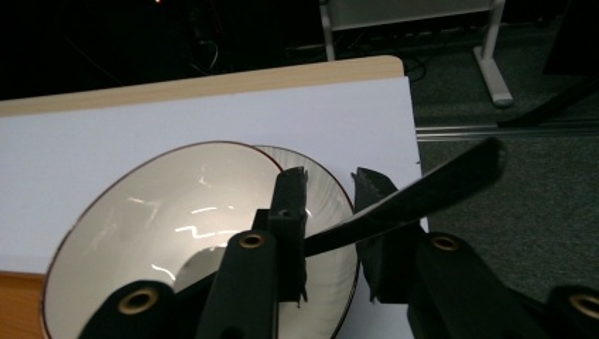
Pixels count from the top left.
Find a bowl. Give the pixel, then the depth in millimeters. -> (163, 212), 179 millimetres
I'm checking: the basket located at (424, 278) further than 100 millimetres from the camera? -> No basket in view, so I can't say.
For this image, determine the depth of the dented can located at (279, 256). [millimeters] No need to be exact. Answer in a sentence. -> I don't see the dented can anywhere in the frame.
